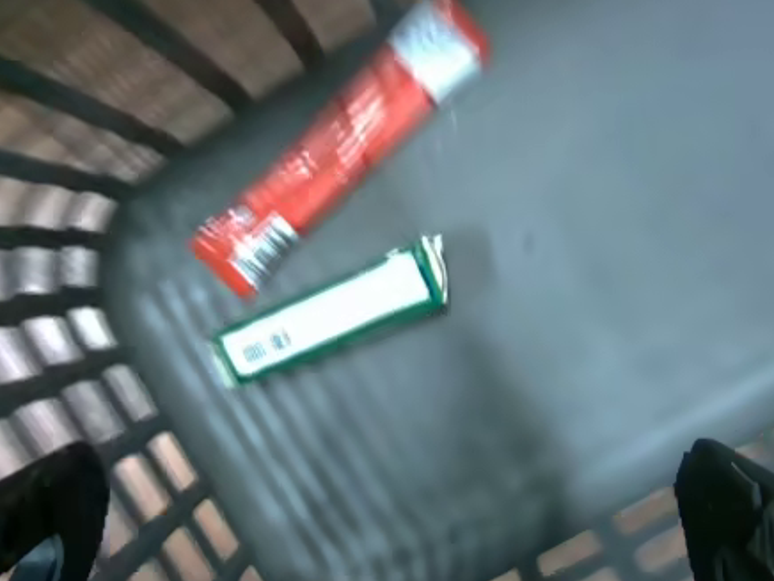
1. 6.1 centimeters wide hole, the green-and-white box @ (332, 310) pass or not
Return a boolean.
true
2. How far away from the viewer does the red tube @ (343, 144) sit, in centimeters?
25 centimeters
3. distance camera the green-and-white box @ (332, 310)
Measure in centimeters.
23 centimeters
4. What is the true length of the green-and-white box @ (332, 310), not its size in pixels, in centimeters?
10 centimeters
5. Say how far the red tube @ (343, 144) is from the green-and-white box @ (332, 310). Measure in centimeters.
7 centimeters
